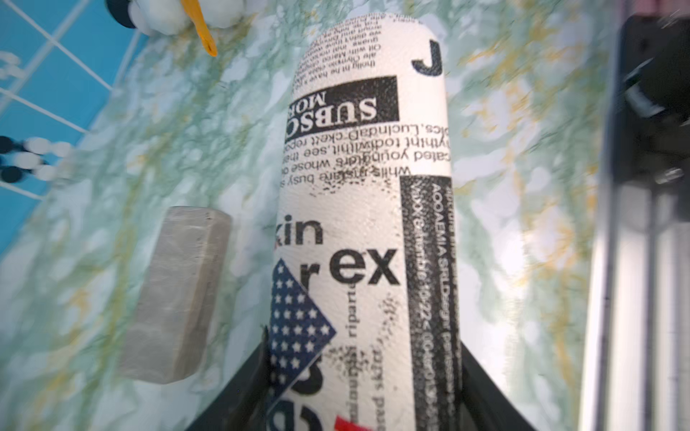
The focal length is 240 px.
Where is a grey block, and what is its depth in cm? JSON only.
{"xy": [164, 344], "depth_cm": 23.5}
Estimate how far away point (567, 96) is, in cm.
27.8
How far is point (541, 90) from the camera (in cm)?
28.6
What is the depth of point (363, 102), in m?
0.081
